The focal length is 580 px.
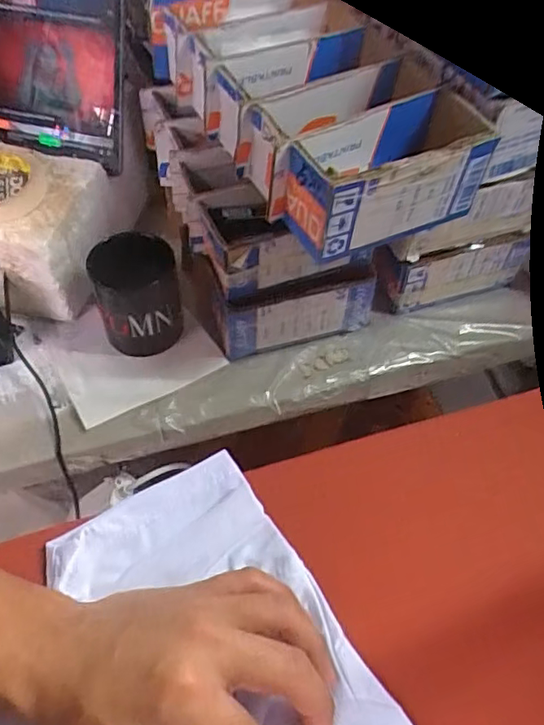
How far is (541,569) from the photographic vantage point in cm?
34.7

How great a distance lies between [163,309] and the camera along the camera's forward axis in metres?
0.550

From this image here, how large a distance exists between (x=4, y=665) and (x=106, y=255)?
1.238ft

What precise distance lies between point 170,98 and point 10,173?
0.600 ft

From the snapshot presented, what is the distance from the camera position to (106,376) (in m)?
0.582

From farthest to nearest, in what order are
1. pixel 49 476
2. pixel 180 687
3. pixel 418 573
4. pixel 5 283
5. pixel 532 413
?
1. pixel 5 283
2. pixel 49 476
3. pixel 532 413
4. pixel 418 573
5. pixel 180 687

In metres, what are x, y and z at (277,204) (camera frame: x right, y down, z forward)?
(0.004, -0.125, 0.459)

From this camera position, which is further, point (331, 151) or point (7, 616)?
point (331, 151)

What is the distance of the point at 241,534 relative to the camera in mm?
354

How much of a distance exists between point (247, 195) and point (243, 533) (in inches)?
12.23

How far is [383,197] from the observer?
42.2 cm

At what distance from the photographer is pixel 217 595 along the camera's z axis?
297 millimetres

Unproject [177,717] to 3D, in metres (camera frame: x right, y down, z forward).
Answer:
(-0.040, 0.150, 0.245)

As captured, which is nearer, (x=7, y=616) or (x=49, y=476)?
(x=7, y=616)

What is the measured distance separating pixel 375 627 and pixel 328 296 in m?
0.318

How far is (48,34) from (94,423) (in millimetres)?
384

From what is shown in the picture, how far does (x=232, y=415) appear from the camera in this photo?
1.861ft

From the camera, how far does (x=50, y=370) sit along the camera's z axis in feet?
1.950

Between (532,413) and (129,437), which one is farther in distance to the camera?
(129,437)

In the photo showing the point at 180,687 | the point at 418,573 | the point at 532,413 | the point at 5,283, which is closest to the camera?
the point at 180,687

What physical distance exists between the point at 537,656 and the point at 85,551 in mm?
262

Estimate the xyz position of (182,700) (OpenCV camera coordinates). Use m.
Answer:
(-0.038, 0.143, 0.246)

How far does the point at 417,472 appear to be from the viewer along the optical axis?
36.3cm
